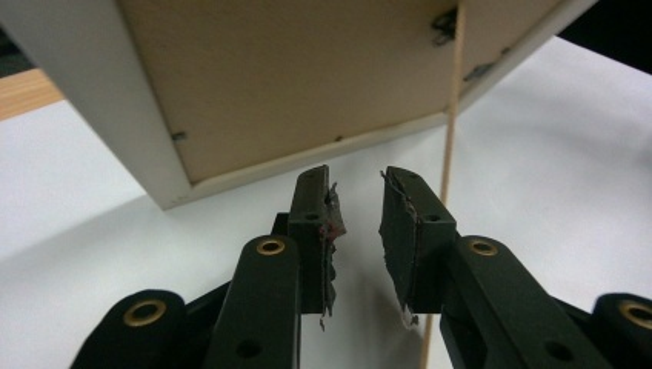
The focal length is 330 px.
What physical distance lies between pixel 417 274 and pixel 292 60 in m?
0.101

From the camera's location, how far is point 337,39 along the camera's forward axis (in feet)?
0.451

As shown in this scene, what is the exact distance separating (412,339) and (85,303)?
0.597ft

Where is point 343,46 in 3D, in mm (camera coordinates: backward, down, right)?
(-143, -59, 8)

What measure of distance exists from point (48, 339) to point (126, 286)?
0.132 ft

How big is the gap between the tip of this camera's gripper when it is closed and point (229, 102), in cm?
7.4

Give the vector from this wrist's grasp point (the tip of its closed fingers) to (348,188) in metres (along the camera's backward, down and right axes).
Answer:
(-0.137, 0.001, 0.007)

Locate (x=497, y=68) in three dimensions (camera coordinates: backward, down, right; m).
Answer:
(-0.220, -0.077, 0.114)

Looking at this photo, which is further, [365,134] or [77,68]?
[365,134]

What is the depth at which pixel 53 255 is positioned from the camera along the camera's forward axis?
0.197 m

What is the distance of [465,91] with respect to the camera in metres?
0.244

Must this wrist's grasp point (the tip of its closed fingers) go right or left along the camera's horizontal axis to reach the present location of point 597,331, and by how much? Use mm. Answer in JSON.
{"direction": "right", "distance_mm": 37}

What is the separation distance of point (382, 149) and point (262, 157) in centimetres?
10.7

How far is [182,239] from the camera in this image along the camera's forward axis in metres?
0.211

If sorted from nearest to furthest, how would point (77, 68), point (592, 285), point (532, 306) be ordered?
point (532, 306) → point (77, 68) → point (592, 285)

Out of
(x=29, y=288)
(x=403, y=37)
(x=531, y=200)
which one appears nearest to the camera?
(x=403, y=37)

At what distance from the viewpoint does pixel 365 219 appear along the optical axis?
23.2cm

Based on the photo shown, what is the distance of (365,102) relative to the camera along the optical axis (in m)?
0.201

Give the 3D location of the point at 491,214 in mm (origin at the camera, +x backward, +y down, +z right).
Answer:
(-244, 22, 121)

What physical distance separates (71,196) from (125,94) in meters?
0.155

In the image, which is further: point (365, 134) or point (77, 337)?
point (365, 134)

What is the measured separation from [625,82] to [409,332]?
0.405m

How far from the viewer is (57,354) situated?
0.166 meters

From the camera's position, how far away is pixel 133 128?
5.26 inches

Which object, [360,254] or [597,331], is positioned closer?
[597,331]

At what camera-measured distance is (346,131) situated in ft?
0.760

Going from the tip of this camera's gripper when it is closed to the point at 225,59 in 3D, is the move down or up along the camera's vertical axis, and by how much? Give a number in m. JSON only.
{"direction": "up", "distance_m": 0.048}
